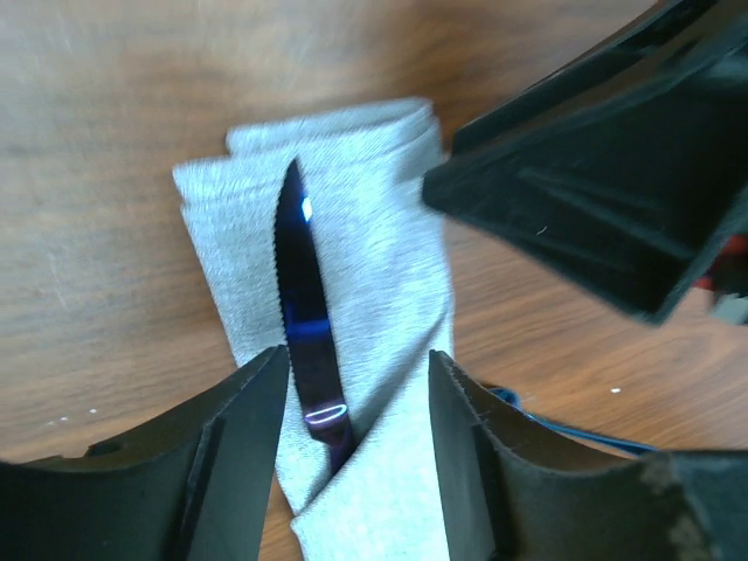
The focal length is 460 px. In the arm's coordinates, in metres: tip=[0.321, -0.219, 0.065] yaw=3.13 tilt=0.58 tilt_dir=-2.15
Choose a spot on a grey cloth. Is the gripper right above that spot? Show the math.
Grey cloth: pixel (365, 157)
Where the gripper would land: (331, 319)
Error right in the picture ≈ 0.012 m
Error up in the picture ≈ 0.060 m
Picture right, in the arm's axes = (cos(yaw), sin(yaw)) = (cos(3.13), sin(3.13)) = (-1.000, 0.012)
Picture up, in the arm's axes = (-sin(yaw), cos(yaw)) = (-0.012, -1.000)
Move = error right × picture right + error up × picture up = 0.012 × (-1.000, 0.012) + 0.060 × (-0.012, -1.000) = (-0.013, -0.060) m
Target = tip + move = (0.321, -0.219) + (-0.013, -0.060) = (0.308, -0.279) m
Distance to move = √((-0.013)² + (-0.060)²) = 0.061 m
Lined up (within 0.02 m)? 0.061 ≥ 0.02, so no
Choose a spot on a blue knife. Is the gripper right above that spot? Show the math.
Blue knife: pixel (310, 339)
Where the gripper would land: (331, 319)
Error right in the picture ≈ -0.009 m
Error up in the picture ≈ -0.008 m
Picture right, in the arm's axes = (cos(yaw), sin(yaw)) = (cos(3.13), sin(3.13)) = (-1.000, 0.012)
Picture up, in the arm's axes = (-sin(yaw), cos(yaw)) = (-0.012, -1.000)
Move = error right × picture right + error up × picture up = -0.009 × (-1.000, 0.012) + (-0.008) × (-0.012, -1.000) = (0.009, 0.008) m
Target = tip + move = (0.321, -0.219) + (0.009, 0.008) = (0.330, -0.211) m
Distance to move = √(0.009² + 0.008²) = 0.012 m
Lined up (within 0.02 m)? 0.012 < 0.02, so yes
